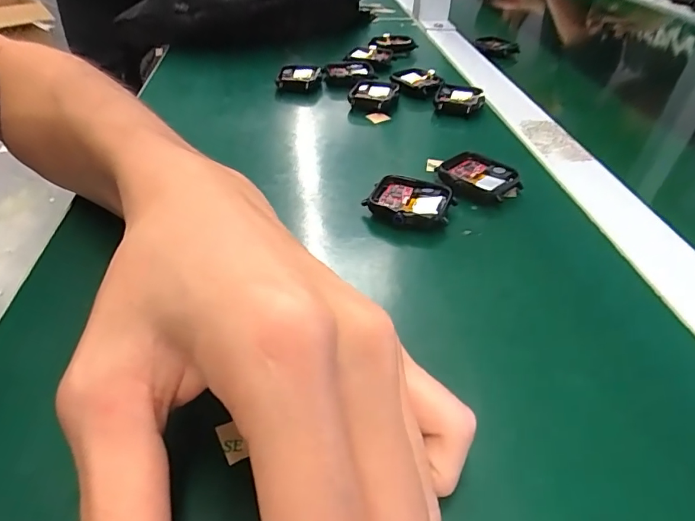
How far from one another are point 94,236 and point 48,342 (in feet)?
0.20

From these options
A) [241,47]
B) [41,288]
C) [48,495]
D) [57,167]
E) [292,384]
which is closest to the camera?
[292,384]

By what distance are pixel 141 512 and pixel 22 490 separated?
7.5cm

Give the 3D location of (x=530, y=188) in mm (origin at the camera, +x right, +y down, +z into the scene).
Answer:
(113, -44, 285)

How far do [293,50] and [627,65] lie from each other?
1.21 m

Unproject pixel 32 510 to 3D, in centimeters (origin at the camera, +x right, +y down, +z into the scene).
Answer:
(-9.7, 7.7, 14.2)

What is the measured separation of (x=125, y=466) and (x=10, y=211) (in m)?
1.94

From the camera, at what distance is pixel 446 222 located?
24.9 cm

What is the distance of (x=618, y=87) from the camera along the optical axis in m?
1.39

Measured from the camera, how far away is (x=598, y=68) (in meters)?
1.35

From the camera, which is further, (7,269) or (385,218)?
(7,269)

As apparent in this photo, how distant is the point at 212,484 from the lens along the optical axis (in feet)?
0.49

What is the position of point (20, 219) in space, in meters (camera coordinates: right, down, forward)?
(-1.170, -0.148, 1.650)

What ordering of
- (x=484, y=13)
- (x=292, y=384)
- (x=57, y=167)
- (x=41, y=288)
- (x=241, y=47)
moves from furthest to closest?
(x=484, y=13) → (x=241, y=47) → (x=57, y=167) → (x=41, y=288) → (x=292, y=384)

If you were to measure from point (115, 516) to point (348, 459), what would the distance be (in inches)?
2.12

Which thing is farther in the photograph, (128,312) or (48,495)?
(48,495)

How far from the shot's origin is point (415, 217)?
0.810 ft

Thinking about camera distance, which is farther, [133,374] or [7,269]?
[7,269]

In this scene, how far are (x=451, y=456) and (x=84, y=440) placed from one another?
0.324 ft

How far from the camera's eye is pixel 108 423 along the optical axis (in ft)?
0.36

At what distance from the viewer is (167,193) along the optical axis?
0.15 metres

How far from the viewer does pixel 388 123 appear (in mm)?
363

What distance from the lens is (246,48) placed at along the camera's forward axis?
46.6 cm
